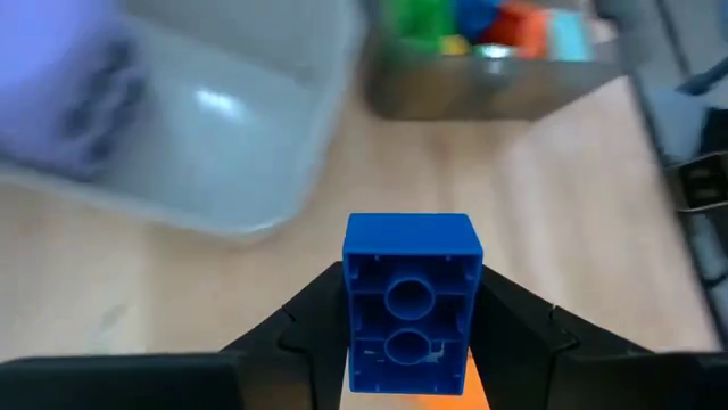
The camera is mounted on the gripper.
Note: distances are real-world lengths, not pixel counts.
<question>Next, the distance between the spot at (23, 51) and the spot at (265, 329).</question>
<answer>about 15.5 centimeters</answer>
<question>Now find how far the spot at (298, 333) is from the spot at (330, 237).</question>
<answer>about 17.2 centimeters</answer>
<question>How far is the spot at (286, 277) from where the picture was taken?</question>
<answer>about 22.2 centimeters</answer>
